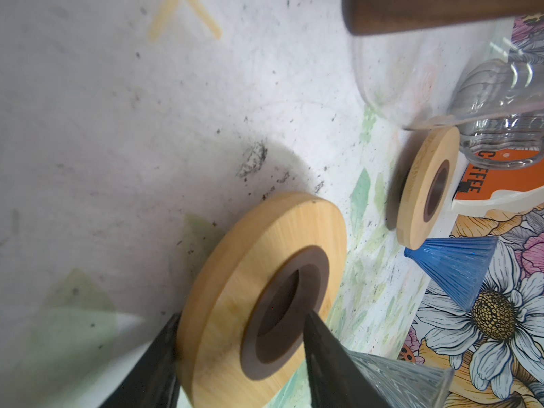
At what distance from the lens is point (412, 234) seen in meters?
0.233

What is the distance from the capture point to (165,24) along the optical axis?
62mm

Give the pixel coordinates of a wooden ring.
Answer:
(256, 282)

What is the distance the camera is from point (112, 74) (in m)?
0.056

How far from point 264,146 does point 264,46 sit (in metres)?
0.037

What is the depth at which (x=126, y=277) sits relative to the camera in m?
0.075

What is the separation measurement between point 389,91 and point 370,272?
0.174m

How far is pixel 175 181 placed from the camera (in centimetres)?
7.8

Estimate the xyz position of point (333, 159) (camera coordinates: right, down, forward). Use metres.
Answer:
(0.037, -0.026, 0.148)

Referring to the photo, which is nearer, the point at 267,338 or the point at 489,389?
the point at 267,338

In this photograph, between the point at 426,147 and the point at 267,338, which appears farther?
the point at 426,147

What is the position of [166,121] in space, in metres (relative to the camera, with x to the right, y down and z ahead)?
(-0.034, -0.025, 0.070)

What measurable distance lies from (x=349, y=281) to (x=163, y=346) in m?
0.192

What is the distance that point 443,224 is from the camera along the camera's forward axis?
541 millimetres

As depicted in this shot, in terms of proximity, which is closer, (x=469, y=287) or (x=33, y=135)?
(x=33, y=135)

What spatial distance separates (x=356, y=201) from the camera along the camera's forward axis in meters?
0.190

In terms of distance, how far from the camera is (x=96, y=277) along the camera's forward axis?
68 millimetres
